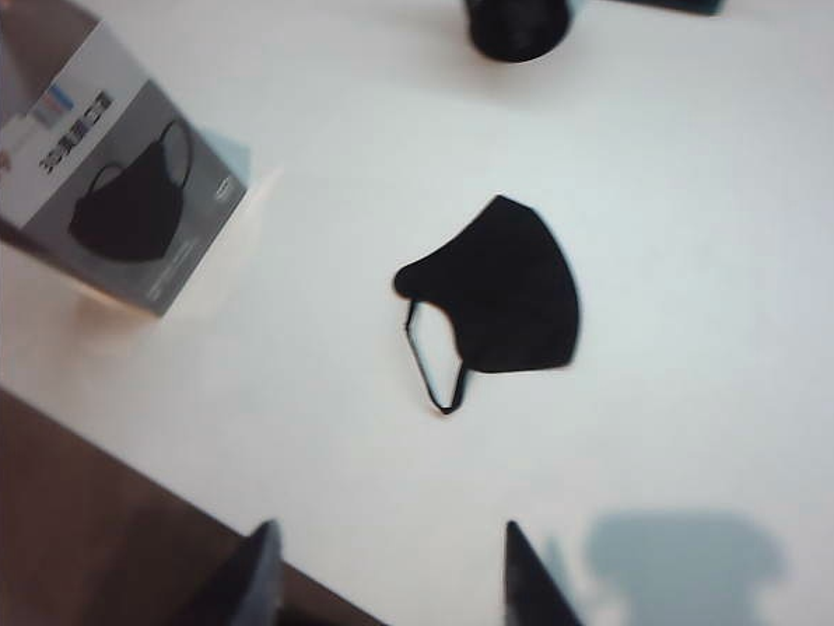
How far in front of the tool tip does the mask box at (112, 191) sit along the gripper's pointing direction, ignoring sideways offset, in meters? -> 0.301 m in the pointing direction.
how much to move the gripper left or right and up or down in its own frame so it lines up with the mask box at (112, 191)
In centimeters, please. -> You'd move 20.5 cm to the left and 7.4 cm down.
